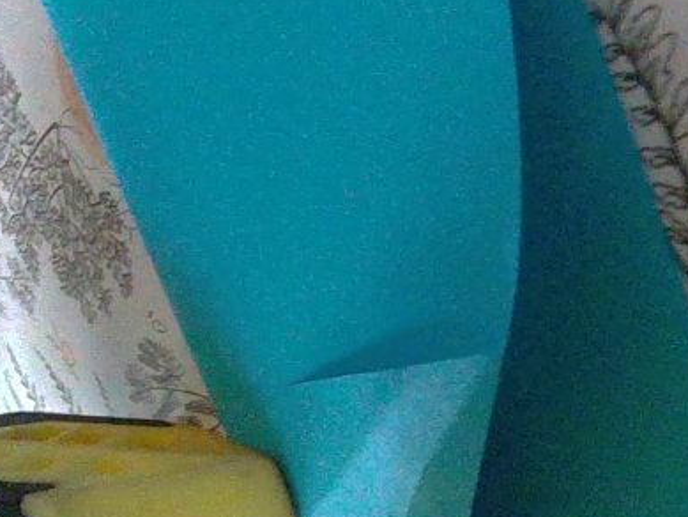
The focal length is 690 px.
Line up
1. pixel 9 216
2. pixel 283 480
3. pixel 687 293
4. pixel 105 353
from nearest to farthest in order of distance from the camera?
pixel 687 293, pixel 283 480, pixel 105 353, pixel 9 216

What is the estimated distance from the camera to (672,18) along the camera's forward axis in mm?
56

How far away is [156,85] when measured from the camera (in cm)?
11.9

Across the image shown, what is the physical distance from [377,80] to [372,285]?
1.03 inches

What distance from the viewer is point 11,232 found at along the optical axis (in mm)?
200

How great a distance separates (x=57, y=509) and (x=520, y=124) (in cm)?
8.3

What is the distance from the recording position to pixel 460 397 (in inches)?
3.32

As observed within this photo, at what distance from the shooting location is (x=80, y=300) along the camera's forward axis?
17.6 cm

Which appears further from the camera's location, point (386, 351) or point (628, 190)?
point (386, 351)

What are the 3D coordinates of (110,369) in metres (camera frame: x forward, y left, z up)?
(0.173, 0.057, -0.027)

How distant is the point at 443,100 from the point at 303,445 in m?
0.065

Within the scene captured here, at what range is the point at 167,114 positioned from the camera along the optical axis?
118 millimetres

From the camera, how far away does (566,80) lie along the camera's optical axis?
64mm

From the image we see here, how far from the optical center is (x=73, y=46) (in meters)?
0.138

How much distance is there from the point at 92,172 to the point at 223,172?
0.051m

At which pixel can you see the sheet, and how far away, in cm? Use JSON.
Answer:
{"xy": [294, 123], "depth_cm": 9.5}

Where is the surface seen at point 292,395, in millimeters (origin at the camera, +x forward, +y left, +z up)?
(113, 8, -23)

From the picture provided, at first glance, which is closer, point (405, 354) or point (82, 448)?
point (405, 354)
